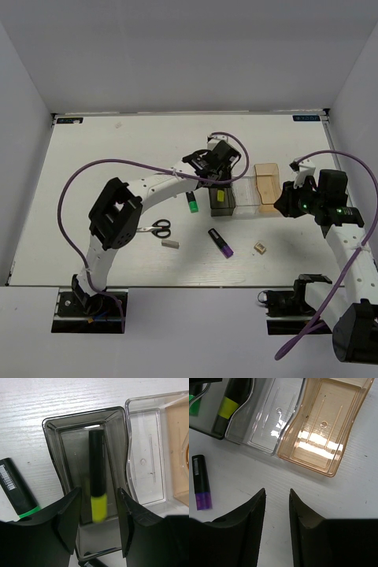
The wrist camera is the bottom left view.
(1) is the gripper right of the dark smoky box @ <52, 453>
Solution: yes
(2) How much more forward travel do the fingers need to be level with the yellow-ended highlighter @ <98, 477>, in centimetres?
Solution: approximately 4.1 cm
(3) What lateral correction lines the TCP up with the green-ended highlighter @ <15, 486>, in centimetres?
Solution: 10.7 cm left
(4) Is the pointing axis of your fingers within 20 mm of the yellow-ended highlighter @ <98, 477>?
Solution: no
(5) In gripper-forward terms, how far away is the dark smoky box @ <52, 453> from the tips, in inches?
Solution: approximately 1.0 in
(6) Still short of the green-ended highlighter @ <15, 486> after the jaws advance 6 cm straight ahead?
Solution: no
